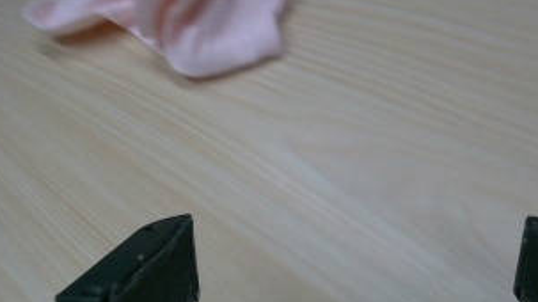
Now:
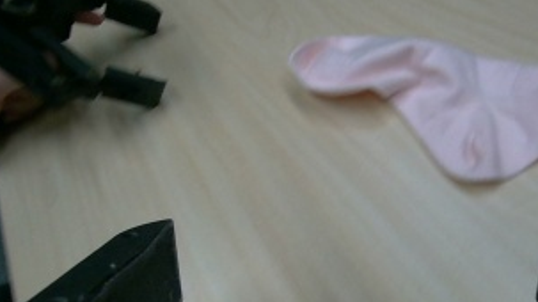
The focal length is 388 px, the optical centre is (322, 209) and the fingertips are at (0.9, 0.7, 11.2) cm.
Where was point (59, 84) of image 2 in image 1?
out of view
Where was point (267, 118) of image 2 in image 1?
[19, 72]
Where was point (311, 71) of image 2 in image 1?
[50, 18]
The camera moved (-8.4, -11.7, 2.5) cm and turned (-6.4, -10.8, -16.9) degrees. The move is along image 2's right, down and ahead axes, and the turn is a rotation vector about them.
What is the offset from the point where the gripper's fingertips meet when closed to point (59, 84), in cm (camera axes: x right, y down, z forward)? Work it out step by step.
Match in image 1: out of view, so can't triangulate
Estimated depth ≈ 23.7 cm
Right of the camera ≈ -16.3 cm
Down from the camera ≈ -7.7 cm
From the fingertips = (right, down, depth) − fingertips = (-16.3, -7.7, 23.7) − (0.9, 0.7, 11.2) = (-17.2, -8.4, 12.5) cm
Between the fingers? no
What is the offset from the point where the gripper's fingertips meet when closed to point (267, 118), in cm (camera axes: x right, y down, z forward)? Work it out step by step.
Match in image 1: (19, 72)
Lens distortion: small
With the camera's turn undone = (19, 72) rotated by (6.4, 10.8, 16.9) degrees = (163, -29)
Shift in y = -29 − 118 = -147 px
Pixels from centre = -29 − 209 = -238 px
Depth = (focal length × move down − pixels from centre × move ahead) ÷ shift = (388 × (-11.7) − (-238) × 2.5) ÷ (-147) = (-4539.6 − (-595)) ÷ (-147) = -3944.6 ÷ (-147) = 26.8 cm
Right of the camera = (x − centre x) × depth ÷ focal length = (267 − 322) × 26.8 ÷ 388 = -3.8 cm
Down from the camera = (y − centre y) × depth ÷ focal length = (118 − 209) × 26.8 ÷ 388 = -6.3 cm
From the fingertips = (right, down, depth) − fingertips = (-3.8, -6.3, 26.8) − (0.9, 0.7, 11.2) = (-4.7, -7.0, 15.6) cm
Between the fingers? no
